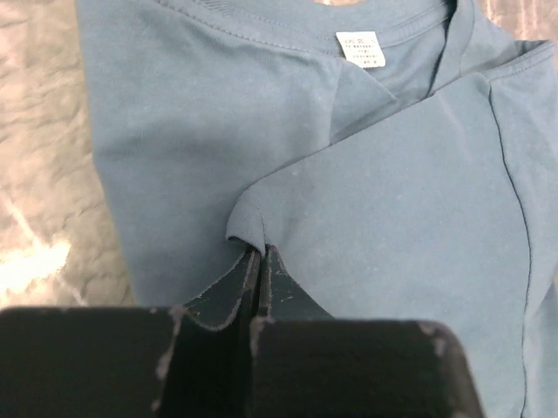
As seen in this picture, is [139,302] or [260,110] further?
[260,110]

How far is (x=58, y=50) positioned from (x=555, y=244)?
30.4 centimetres

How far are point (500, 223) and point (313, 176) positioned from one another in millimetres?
136

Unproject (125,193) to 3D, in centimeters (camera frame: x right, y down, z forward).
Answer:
(-5.8, -0.7, 12.9)

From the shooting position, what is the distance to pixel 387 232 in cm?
17.9

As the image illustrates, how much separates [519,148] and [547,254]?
0.074m

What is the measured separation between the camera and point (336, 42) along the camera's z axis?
17.9cm

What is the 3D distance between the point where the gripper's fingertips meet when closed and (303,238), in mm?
21

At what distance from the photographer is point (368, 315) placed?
172 mm

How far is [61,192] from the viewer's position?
0.403 ft

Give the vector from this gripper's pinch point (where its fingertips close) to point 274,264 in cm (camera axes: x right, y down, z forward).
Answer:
(0.5, 0.0, -3.3)

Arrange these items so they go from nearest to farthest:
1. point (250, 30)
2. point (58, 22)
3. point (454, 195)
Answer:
point (58, 22), point (250, 30), point (454, 195)

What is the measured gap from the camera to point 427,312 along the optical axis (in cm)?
18.7

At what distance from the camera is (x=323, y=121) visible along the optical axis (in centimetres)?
16.9

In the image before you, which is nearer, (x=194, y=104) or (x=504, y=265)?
(x=194, y=104)

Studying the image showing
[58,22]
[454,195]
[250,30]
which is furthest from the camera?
[454,195]

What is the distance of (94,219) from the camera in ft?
0.418

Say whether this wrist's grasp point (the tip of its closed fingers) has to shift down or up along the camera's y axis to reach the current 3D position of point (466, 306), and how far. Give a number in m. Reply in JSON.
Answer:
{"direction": "down", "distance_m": 0.038}

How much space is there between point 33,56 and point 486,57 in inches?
10.21

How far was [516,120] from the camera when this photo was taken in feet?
0.748

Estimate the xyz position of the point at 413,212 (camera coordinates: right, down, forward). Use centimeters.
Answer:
(7.5, 0.1, 18.8)

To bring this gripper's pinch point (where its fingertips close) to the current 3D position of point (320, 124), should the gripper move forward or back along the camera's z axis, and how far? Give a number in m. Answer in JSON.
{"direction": "forward", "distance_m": 0.019}

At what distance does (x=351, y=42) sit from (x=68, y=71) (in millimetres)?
137

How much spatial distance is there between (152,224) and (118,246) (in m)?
0.015

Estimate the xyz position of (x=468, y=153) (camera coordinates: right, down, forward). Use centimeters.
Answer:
(11.9, -3.6, 21.1)

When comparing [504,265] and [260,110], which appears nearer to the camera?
[260,110]

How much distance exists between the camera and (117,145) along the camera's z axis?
128 millimetres
